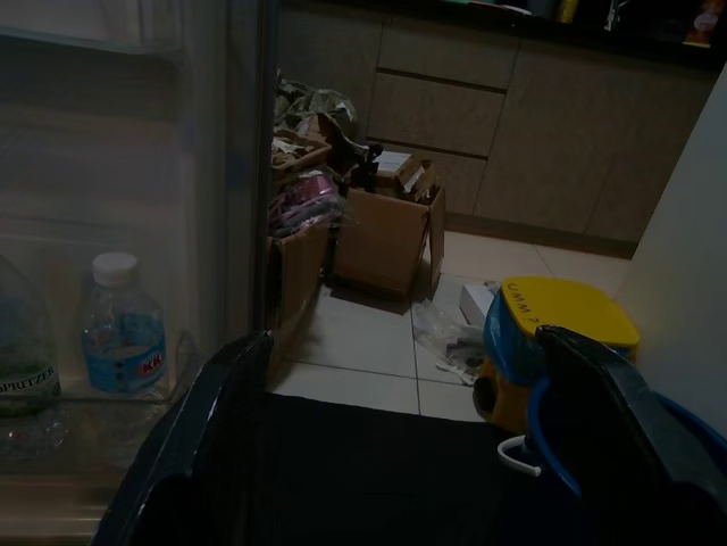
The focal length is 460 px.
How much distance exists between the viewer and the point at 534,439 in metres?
0.543

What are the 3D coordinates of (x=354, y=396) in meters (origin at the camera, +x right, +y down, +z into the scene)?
(-0.013, 0.238, 0.899)

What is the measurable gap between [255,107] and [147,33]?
0.091m

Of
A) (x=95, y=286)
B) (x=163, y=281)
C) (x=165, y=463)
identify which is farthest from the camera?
(x=163, y=281)

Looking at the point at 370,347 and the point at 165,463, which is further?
the point at 370,347

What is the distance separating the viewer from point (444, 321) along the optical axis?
3.593ft

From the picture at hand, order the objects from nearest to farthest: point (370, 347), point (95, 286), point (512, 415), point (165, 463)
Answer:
1. point (165, 463)
2. point (95, 286)
3. point (512, 415)
4. point (370, 347)

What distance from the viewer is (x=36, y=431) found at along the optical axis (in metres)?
0.330

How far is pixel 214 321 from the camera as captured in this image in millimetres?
363

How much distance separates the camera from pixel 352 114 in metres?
1.266

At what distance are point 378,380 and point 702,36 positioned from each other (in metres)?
1.363

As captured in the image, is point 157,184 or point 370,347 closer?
point 157,184

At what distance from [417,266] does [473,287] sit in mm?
150

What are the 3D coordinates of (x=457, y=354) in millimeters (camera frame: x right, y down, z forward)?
(207, 176, 1006)

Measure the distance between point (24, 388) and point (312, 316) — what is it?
758 millimetres

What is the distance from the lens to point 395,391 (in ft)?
3.018

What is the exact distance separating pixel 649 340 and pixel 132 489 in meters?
0.881

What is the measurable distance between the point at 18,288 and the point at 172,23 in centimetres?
20.4

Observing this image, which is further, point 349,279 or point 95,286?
point 349,279

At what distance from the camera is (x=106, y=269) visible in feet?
0.973

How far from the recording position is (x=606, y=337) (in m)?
0.777

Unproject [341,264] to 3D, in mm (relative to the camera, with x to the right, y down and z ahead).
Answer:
(-50, -21, 1132)

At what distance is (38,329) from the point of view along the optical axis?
32.2 cm
